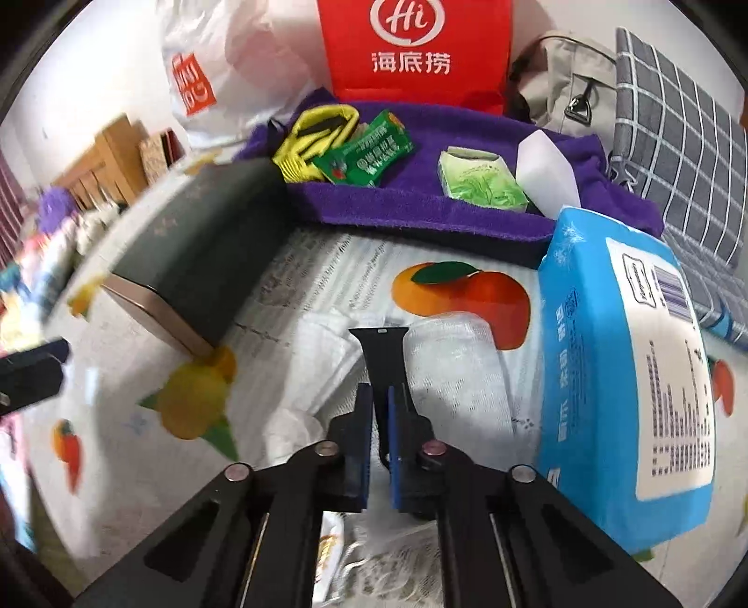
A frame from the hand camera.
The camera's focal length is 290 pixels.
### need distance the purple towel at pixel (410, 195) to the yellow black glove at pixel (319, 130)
The straight-line distance between the purple towel at pixel (410, 195) and the yellow black glove at pixel (319, 130) is 14.5 cm.

